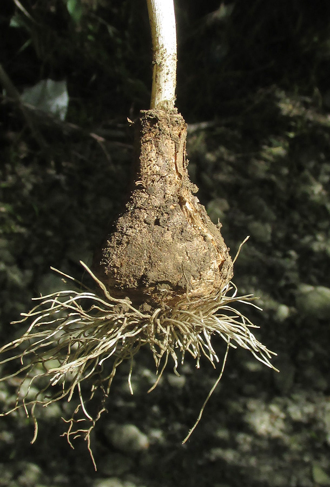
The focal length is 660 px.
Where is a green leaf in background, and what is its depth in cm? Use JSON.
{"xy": [48, 97], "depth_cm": 56.8}
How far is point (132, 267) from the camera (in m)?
0.362
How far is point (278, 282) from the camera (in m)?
0.585
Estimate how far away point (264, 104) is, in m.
0.641
